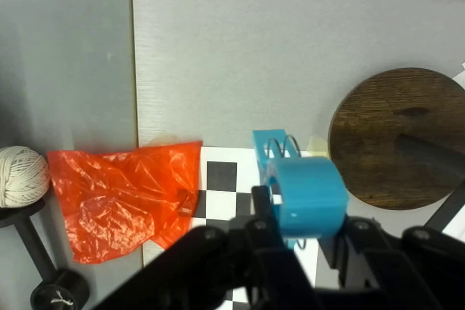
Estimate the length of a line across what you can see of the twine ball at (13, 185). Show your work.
Physical size ≈ 7.6 cm
Edge pixels: (11, 147), (15, 207)
Size in pixels = √((15 − 11)² + (207 − 147)²) = 60 px
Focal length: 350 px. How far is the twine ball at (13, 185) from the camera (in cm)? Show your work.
Depth = focal length × physical size / size in pixels = 350 × 7.6 / 60 = 44.3 cm
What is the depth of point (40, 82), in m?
0.468
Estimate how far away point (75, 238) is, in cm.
48.5
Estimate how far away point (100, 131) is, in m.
0.471
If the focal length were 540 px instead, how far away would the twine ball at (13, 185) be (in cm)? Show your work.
Depth = focal length × physical size / size in pixels = 540 × 7.6 / 60 = 68.4 cm
